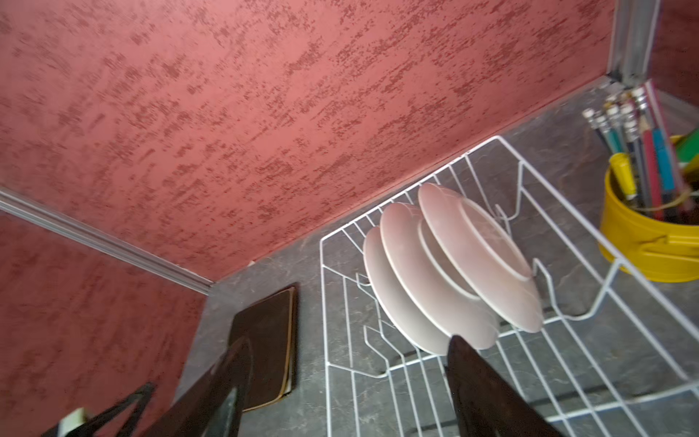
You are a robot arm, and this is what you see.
quick one: does the dish rack near (605,372) have to move left or right to line up with the gripper?
Answer:
left
In which horizontal direction in the image should the gripper be moved to line up with the plate near (484,254)?
Answer:
right
Answer up or down. In the frame, which way is the dish rack near (605,372) from the plate near (484,254)?
Answer:
down
